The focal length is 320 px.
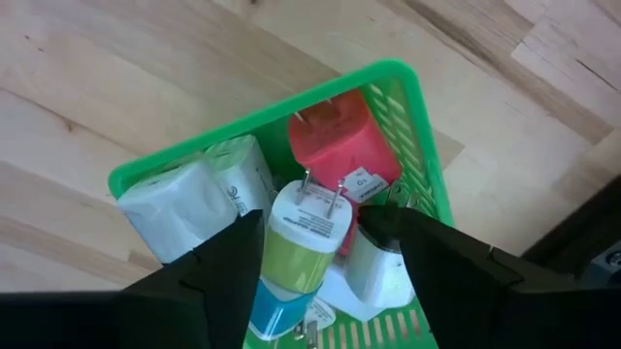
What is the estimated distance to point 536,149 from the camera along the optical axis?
0.16m

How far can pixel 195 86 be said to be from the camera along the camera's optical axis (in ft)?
0.50

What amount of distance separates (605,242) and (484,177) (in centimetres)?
6.7

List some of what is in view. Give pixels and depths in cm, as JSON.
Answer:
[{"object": "lime-and-white plug", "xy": [310, 241], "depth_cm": 11.6}, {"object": "pink plug", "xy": [334, 141], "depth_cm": 11.7}, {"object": "green tray", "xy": [417, 107], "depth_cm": 9.5}]

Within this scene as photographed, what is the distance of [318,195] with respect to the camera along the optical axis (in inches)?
4.94

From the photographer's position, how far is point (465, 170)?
0.561ft

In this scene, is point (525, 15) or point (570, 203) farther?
point (570, 203)

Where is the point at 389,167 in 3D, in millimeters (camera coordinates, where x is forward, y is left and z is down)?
(131, -33, -2)

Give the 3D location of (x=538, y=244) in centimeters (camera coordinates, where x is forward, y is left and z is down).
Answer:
(19.4, -14.2, 4.5)

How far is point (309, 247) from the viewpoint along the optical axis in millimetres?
117

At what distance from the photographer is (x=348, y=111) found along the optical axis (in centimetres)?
11.9

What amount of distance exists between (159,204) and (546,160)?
18.7 cm

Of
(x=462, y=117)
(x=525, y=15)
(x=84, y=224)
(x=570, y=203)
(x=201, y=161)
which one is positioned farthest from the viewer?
(x=84, y=224)

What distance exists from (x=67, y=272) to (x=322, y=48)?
9.19 inches

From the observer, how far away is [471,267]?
0.220 feet

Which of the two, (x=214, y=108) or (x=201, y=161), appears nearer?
(x=201, y=161)

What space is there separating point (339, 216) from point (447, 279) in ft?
0.17

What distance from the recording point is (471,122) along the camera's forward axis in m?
0.16
